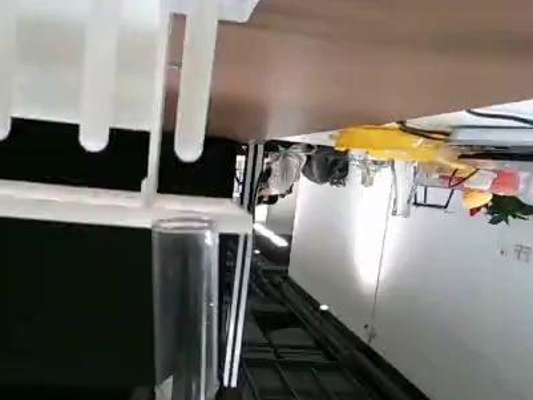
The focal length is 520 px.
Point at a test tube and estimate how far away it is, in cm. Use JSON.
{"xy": [184, 241], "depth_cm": 13.4}
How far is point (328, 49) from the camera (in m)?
0.303
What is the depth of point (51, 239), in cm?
137.1
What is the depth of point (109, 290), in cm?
141.5
